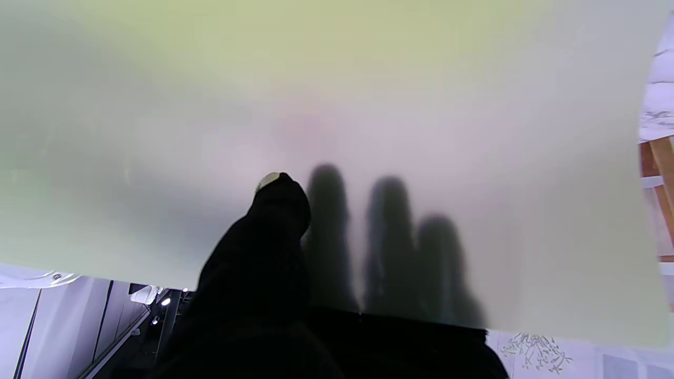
Of point (x=611, y=358) and point (x=551, y=355), the one farther from the camera is point (x=551, y=355).
The image puts point (x=572, y=353) at a depth of 42.3 cm.
A straight line from point (x=551, y=355) to point (x=572, y=353) would be 3.0 cm long.
